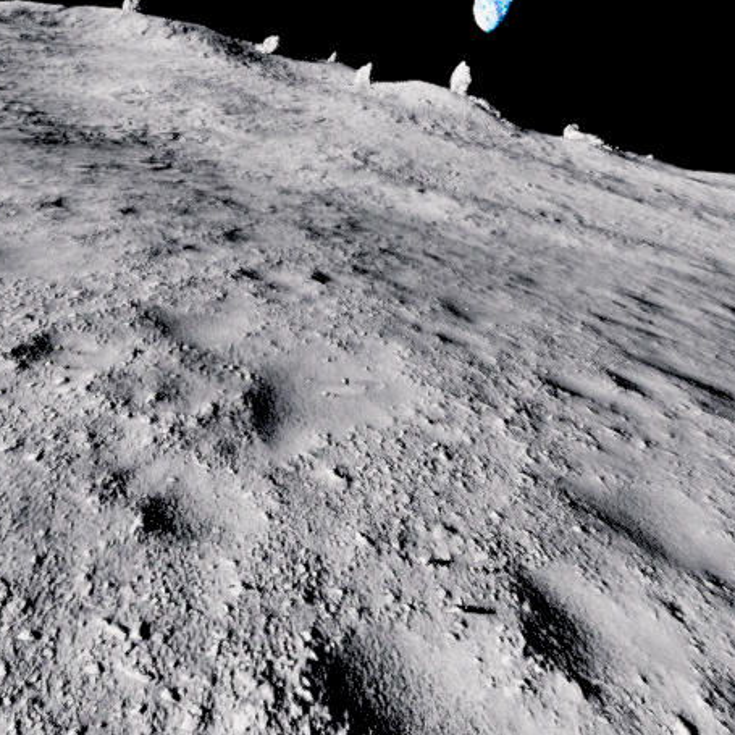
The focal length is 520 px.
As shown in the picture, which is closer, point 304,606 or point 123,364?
point 304,606

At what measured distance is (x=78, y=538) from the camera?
2418mm

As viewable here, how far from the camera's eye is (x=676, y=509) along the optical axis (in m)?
3.59

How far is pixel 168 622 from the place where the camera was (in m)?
2.11

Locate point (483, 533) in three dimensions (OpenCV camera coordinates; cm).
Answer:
(67, 97, 298)

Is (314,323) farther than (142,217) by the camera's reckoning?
No

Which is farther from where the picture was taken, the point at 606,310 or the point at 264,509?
the point at 606,310

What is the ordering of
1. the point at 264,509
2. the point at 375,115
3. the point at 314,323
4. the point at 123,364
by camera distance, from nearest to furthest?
the point at 264,509 → the point at 123,364 → the point at 314,323 → the point at 375,115

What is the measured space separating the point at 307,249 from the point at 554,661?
25.5 feet

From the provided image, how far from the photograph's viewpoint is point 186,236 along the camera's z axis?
8.21 metres

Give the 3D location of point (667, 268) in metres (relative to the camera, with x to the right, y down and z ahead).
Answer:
(9.14, -2.96, 16.57)

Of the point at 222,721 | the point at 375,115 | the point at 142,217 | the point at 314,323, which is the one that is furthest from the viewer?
the point at 375,115

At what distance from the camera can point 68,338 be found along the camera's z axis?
4303 mm

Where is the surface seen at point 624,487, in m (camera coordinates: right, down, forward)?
(1.82, 0.86, 3.73)

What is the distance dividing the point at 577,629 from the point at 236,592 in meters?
1.64

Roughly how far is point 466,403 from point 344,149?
28107mm

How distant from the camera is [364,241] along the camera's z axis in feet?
35.9

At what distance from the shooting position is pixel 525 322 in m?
7.53

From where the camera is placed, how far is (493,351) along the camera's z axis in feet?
19.7

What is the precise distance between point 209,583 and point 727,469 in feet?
13.8

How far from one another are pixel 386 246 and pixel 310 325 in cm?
584

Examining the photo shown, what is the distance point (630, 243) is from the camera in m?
20.2

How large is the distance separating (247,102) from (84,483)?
4372cm
